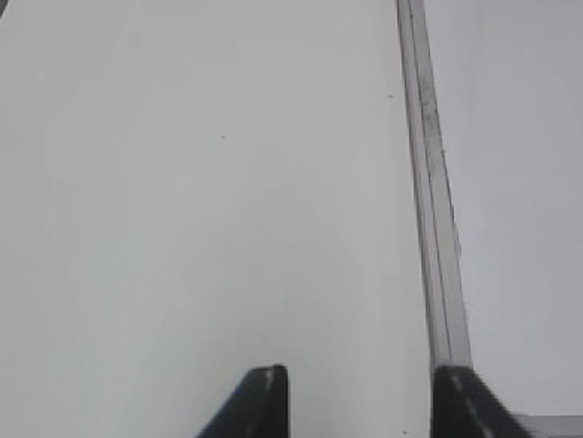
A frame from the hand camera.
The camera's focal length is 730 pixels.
What's the 3D distance the surface at <427, 390> to the surface at <120, 221>? 0.183 m
Out of the surface at <447, 17> and the surface at <120, 221>, which one is the farther away? the surface at <447, 17>
Check: the surface at <427, 390> nearer than 0.2 m to camera? Return a boolean. false
Guess how far the surface at <490, 159> is from the lens. 0.402 m
